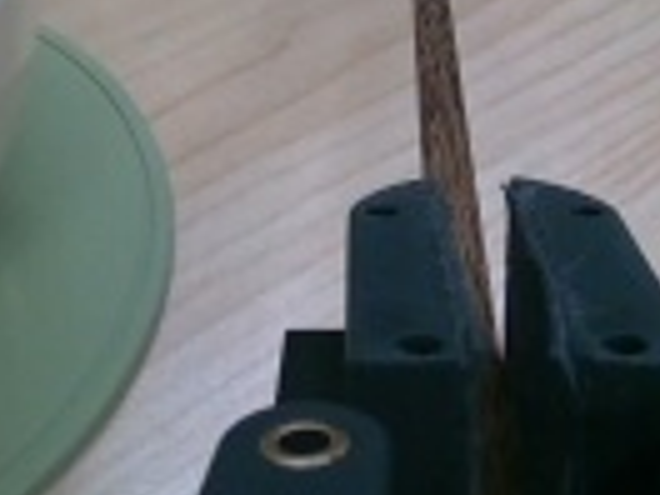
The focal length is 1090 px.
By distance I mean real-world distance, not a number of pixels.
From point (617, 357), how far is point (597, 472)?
0.3 inches

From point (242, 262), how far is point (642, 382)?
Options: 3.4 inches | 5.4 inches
5.4 inches

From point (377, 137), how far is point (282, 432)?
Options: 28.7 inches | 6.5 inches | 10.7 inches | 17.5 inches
6.5 inches

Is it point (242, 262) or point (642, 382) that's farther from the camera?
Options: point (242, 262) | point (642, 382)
point (242, 262)

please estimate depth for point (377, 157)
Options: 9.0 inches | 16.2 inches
9.0 inches

